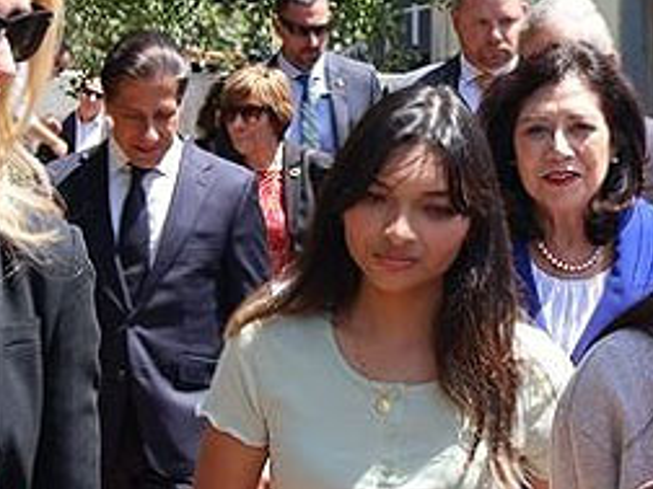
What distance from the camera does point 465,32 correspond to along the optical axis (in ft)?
22.7

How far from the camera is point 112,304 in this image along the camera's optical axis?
6.05m

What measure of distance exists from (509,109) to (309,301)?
87cm

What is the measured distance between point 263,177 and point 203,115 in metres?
0.60

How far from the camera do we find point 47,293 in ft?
7.84

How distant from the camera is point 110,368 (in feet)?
19.8

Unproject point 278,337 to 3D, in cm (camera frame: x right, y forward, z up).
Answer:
(-8, 325, -15)

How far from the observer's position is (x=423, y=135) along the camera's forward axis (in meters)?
3.25

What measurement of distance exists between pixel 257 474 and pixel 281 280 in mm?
349

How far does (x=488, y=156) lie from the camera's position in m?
3.33

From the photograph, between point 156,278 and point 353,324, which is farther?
point 156,278

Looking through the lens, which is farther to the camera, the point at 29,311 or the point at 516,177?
the point at 516,177

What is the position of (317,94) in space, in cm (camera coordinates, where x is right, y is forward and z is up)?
(-4, 854, 64)

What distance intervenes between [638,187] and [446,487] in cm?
111

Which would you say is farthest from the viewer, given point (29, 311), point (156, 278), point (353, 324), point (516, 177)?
point (156, 278)

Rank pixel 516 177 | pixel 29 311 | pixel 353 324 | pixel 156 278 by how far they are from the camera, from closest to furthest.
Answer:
pixel 29 311, pixel 353 324, pixel 516 177, pixel 156 278

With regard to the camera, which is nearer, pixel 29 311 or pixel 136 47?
pixel 29 311

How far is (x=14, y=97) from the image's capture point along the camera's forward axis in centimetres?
244

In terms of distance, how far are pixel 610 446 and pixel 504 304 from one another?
1.60ft

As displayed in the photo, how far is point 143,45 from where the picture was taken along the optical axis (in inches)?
250

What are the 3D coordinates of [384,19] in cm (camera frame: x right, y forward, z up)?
(46, 1578, 177)

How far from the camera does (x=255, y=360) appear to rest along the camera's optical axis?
3231mm

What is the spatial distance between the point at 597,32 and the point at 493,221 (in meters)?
2.16
